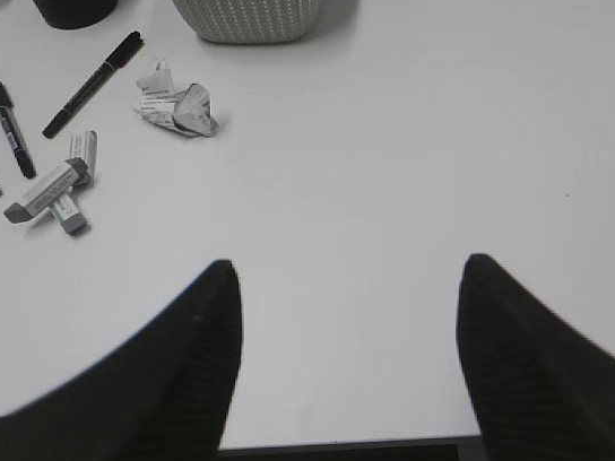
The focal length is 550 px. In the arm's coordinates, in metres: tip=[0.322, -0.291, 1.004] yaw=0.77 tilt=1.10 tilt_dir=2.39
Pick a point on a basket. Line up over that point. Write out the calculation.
Basket: at (249, 8)
Going straight down, the gripper lands: below the picture
Error right in the picture ≈ -0.101 m
Error up in the picture ≈ 0.373 m
Picture right, in the arm's axes = (cos(yaw), sin(yaw)) = (cos(0.77), sin(0.77)) = (0.718, 0.696)
Picture up, in the arm's axes = (-sin(yaw), cos(yaw)) = (-0.696, 0.718)
Move = error right × picture right + error up × picture up = -0.101 × (0.718, 0.696) + 0.373 × (-0.696, 0.718) = (-0.332, 0.198) m
Goal = tip + move = (0.322, -0.291) + (-0.332, 0.198) = (-0.010, -0.093) m
Distance to move = √((-0.332)² + 0.198²) = 0.387 m
Lined up already (within 0.02 m)? 0.387 ≥ 0.02, so no
